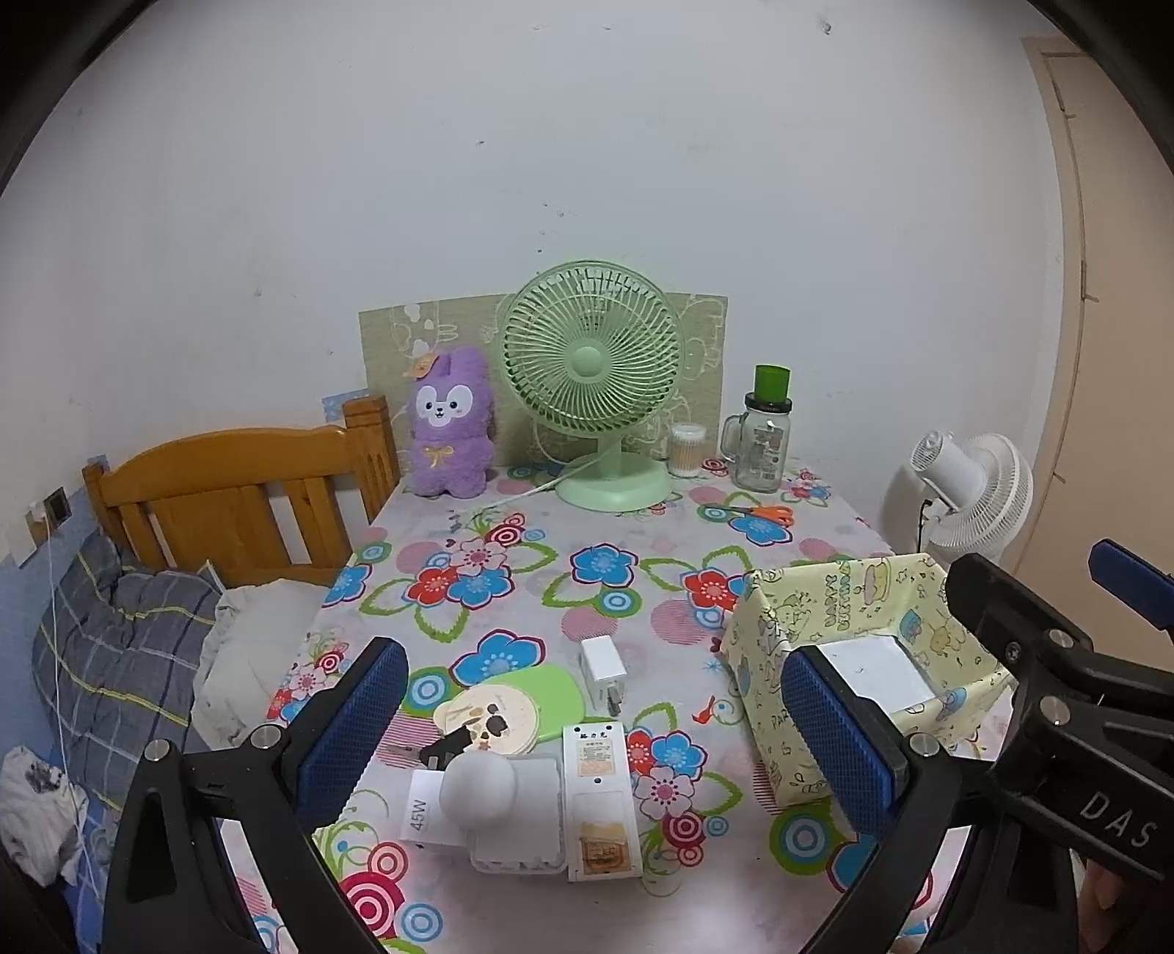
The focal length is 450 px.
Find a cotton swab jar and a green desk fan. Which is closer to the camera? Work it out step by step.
Cotton swab jar: pixel (688, 450), depth ≈ 68.5 cm
Green desk fan: pixel (594, 380), depth ≈ 48.6 cm
Comparison: 48.6 < 68.5
Answer: green desk fan
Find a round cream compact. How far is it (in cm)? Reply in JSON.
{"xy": [494, 719], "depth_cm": 30.6}
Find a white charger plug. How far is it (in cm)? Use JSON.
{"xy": [603, 665], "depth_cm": 33.0}
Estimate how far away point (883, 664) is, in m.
0.336
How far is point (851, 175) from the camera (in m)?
0.535
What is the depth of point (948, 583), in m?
0.099
